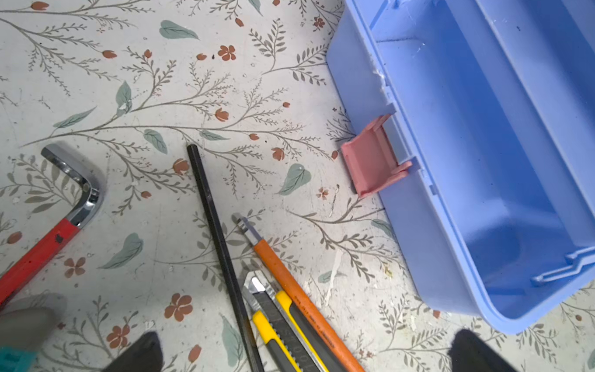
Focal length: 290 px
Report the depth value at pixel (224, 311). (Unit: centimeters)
20.8 cm
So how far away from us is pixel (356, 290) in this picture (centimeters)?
23.6 cm
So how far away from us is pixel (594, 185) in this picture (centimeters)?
23.7 cm
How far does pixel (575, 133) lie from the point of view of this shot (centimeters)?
25.2 cm
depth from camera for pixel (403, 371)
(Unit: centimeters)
22.7 cm
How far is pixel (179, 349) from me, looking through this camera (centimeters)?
19.4 cm
